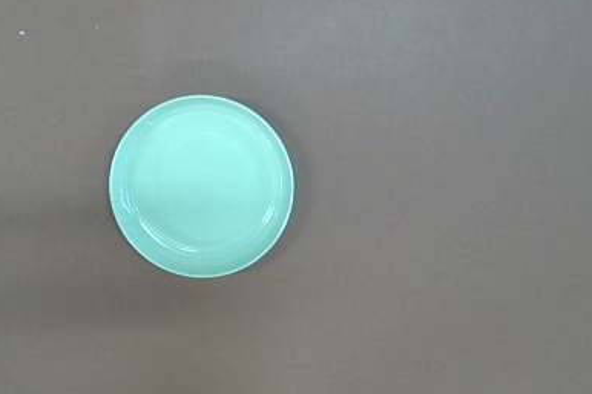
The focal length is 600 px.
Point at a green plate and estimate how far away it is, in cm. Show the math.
Location: (201, 170)
Endpoints: (109, 186), (293, 186)
Apparent span = 293 - 109 = 184 px
Real span ≈ 19.8 cm
Distance = focal length · real span / apparent span = 600 · 19.8 / 184 = 64.6 cm
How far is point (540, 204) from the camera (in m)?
0.65
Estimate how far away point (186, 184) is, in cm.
65.6
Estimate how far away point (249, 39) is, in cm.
63.2
